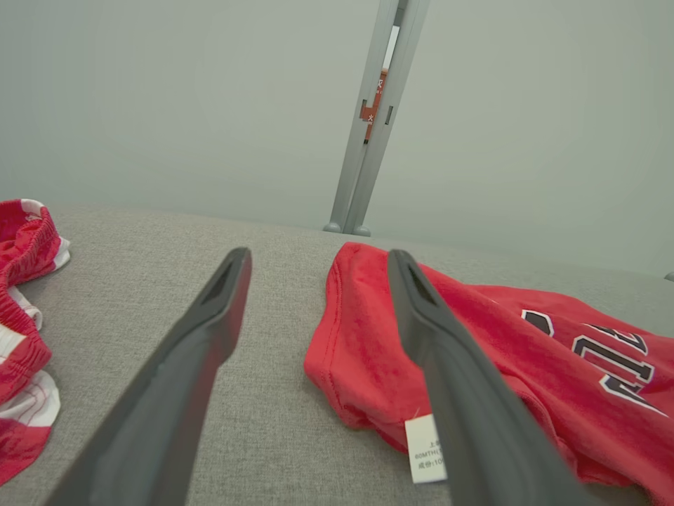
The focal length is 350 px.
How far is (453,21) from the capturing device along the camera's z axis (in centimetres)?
59.3

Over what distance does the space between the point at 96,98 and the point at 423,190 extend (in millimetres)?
661

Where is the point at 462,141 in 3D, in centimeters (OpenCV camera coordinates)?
(25.7, -22.9, 71.1)

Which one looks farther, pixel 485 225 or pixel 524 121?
pixel 485 225

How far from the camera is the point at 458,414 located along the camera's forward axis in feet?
0.207

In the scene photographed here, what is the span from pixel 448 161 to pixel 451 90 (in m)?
0.141

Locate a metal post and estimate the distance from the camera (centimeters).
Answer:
[368, 120], 66.0 centimeters

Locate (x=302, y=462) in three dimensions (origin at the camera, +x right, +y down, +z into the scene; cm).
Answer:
(-1.8, 11.4, 18.9)

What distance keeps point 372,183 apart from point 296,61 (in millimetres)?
280

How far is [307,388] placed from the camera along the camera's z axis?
0.226 m

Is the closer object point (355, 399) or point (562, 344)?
point (355, 399)

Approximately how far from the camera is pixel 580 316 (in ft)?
0.983

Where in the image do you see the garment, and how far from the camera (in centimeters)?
(547, 375), 22.6 centimeters

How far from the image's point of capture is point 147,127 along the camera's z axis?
60.1cm

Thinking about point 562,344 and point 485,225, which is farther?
point 485,225

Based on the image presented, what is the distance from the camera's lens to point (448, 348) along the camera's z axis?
0.240ft

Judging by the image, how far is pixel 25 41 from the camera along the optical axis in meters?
0.497

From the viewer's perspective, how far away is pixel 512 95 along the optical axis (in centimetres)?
67.8

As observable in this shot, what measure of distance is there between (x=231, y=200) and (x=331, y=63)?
32.7cm
